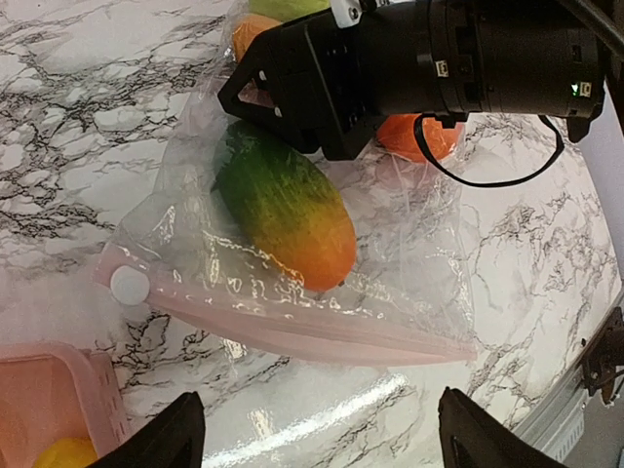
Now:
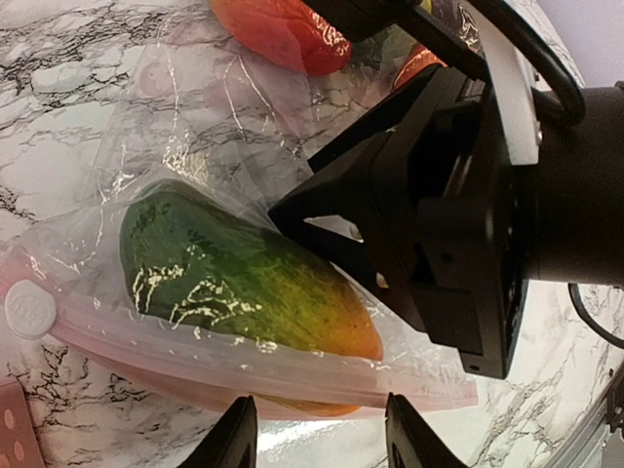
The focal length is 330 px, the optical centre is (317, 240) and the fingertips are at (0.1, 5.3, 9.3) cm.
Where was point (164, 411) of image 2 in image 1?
[224, 364]
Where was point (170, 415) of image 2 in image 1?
[229, 367]
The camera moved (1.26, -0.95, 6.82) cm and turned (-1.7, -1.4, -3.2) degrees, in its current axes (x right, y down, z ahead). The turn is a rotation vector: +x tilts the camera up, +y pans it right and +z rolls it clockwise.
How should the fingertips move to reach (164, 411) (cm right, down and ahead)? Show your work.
Match in image 1: (224, 364)
Lens distortion: too large to triangulate
Estimated depth: about 12.5 cm
Right of the camera: about -7.0 cm
Down from the camera: about 7.8 cm
Offset = (right, down, depth) - fingertips = (-7.0, 7.8, 12.5) - (0.1, 5.3, 9.3) = (-7.1, 2.5, 3.2) cm
Is that point where the fingertips would close? no
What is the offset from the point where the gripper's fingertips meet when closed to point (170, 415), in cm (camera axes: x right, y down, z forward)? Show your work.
Match in image 1: (229, 367)
Lens distortion: too large to triangulate
Estimated depth: about 12.6 cm
Right of the camera: about -6.8 cm
Down from the camera: about 8.0 cm
Offset = (right, down, depth) - fingertips = (-6.8, 8.0, 12.6) - (0.1, 5.3, 9.3) = (-6.9, 2.7, 3.3) cm
Is that point where the fingertips would close? no
